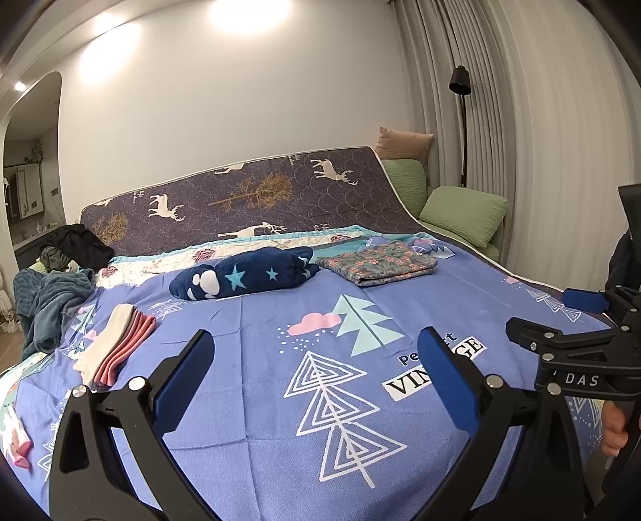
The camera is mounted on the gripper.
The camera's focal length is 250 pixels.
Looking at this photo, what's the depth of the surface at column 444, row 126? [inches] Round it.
51
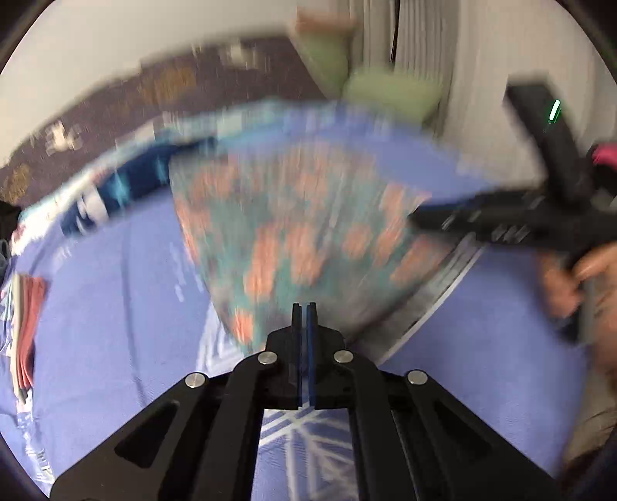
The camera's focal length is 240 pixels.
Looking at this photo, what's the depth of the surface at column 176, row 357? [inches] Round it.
5
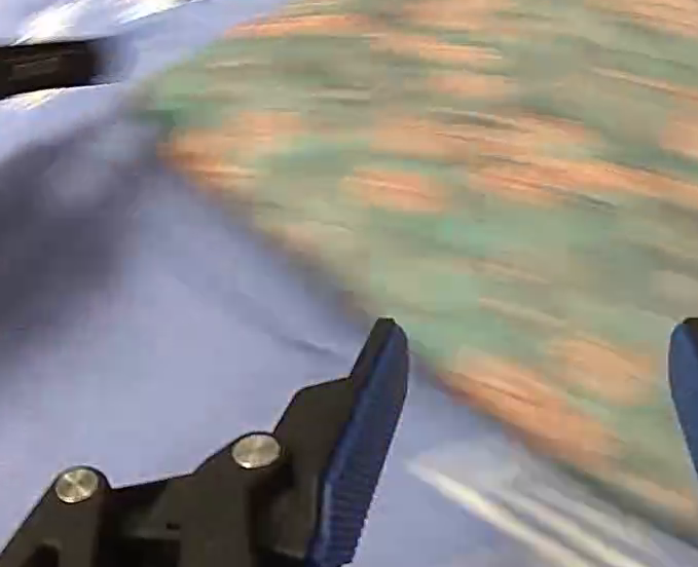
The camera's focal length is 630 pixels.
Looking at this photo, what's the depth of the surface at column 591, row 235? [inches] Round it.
8
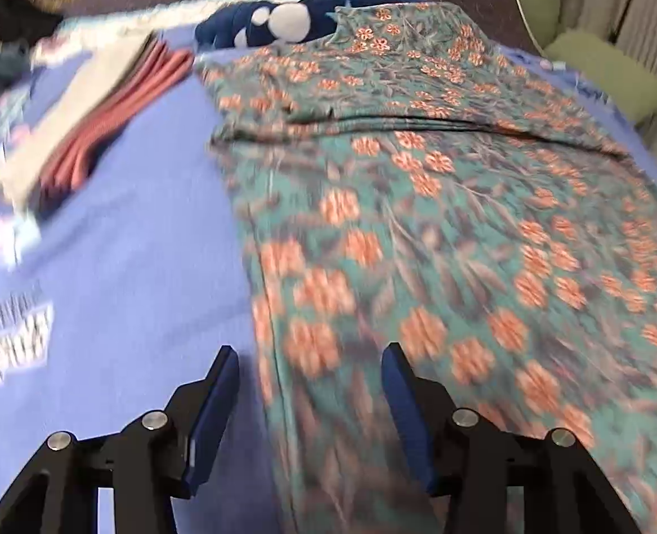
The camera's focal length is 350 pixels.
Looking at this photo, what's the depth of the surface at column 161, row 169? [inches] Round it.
8
